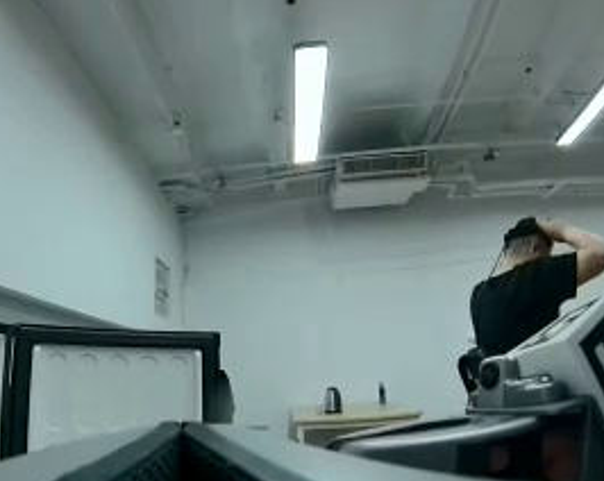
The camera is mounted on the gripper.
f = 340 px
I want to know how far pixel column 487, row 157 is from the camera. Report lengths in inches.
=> Pixel column 487, row 157 sits about 134.0 in away.
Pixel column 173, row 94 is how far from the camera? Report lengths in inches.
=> That's 98.0 in.
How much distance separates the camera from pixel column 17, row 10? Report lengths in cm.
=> 121.6 cm or so.
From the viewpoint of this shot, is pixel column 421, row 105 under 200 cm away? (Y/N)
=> N.
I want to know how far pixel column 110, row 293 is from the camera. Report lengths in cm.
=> 205.8 cm or so.
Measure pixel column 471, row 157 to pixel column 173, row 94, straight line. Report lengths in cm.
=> 310.6 cm or so.
